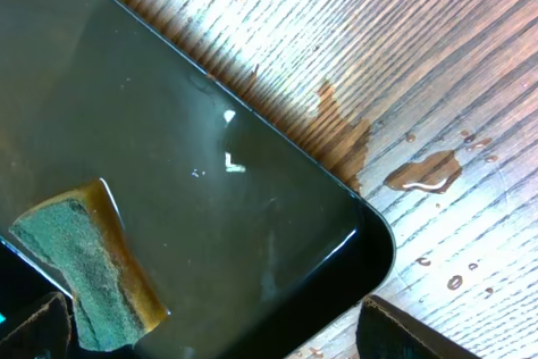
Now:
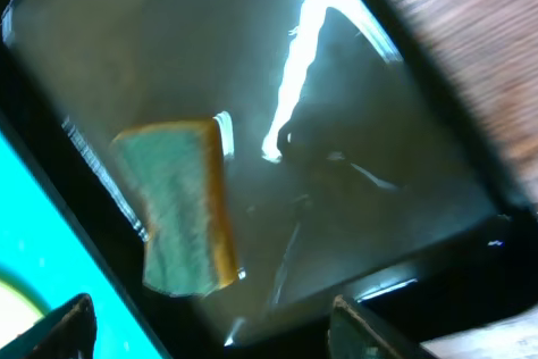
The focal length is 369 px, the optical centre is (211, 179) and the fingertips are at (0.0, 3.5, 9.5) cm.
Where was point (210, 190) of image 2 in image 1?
[109, 245]
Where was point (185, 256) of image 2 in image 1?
[105, 312]
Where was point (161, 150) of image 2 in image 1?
[53, 222]
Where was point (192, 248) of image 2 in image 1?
[109, 303]
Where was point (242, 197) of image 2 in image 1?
[144, 242]
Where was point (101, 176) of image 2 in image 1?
[22, 257]
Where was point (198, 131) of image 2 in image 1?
[78, 198]
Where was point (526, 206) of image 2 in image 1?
[360, 200]
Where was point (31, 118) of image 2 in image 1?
out of view
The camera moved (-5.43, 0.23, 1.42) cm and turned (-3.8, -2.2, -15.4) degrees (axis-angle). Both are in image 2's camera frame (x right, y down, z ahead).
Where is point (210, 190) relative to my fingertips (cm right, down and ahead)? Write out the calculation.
In image 1: (109, 245)
Lens distortion: small
With the camera's turn undone = (109, 245) rotated by (3.8, 2.2, 15.4) degrees = (114, 193)
Parallax in x = 114 − 210 = -96 px
Pixels from centre = 114 − 211 = -97 px
Depth = (focal length × move right − pixels from centre × move ahead) ÷ parallax = (369 × (-5.43) − (-97) × 1.42) ÷ (-96) = (-2003.67 − (-137.74)) ÷ (-96) = -1865.93 ÷ (-96) = 19.4 cm
Right of the camera = (x − centre x) × depth ÷ focal length = (210 − 211) × 19.4 ÷ 369 = -0.1 cm
Down from the camera = (y − centre y) × depth ÷ focal length = (190 − 179) × 19.4 ÷ 369 = 0.6 cm
From the fingertips = (right, down, depth) − fingertips = (-0.1, 0.6, 19.4) − (0.0, 3.5, 9.5) = (-0.1, -2.9, 9.9) cm
If I closed now, would that point be between the fingertips? no
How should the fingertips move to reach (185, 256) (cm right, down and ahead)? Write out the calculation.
In image 1: (105, 312)
Lens distortion: small
With the camera's turn undone = (105, 312) rotated by (3.8, 2.2, 15.4) degrees = (95, 254)
Parallax in x = 95 − 185 = -90 px
Pixels from centre = 95 − 211 = -116 px
Depth = (focal length × move right − pixels from centre × move ahead) ÷ parallax = (369 × (-5.43) − (-116) × 1.42) ÷ (-90) = (-2003.67 − (-164.72)) ÷ (-90) = -1838.95 ÷ (-90) = 20.4 cm
Right of the camera = (x − centre x) × depth ÷ focal length = (185 − 211) × 20.4 ÷ 369 = -1.4 cm
Down from the camera = (y − centre y) × depth ÷ focal length = (256 − 179) × 20.4 ÷ 369 = 4.3 cm
From the fingertips = (right, down, depth) − fingertips = (-1.4, 4.3, 20.4) − (0.0, 3.5, 9.5) = (-1.4, 0.8, 10.9) cm
If I closed now, would that point be between the fingertips? no
